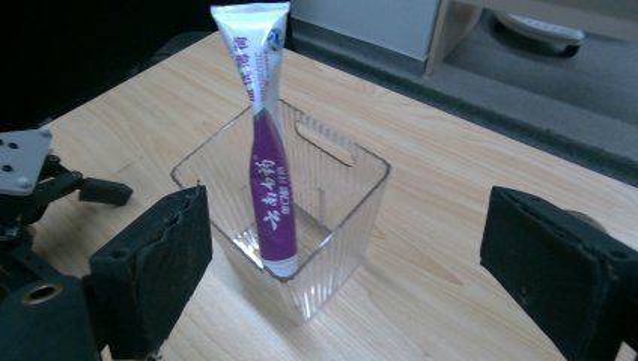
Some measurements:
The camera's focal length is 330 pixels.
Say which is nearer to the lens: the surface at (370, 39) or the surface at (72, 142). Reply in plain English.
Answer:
Out of the surface at (370, 39) and the surface at (72, 142), closest to the camera is the surface at (72, 142).
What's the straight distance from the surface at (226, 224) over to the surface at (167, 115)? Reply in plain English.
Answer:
The actual distance between the surface at (226, 224) and the surface at (167, 115) is close to 0.21 meters.
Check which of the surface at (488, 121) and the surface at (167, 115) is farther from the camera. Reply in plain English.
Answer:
Between the surface at (488, 121) and the surface at (167, 115), the object deeper in the scene is the surface at (488, 121).
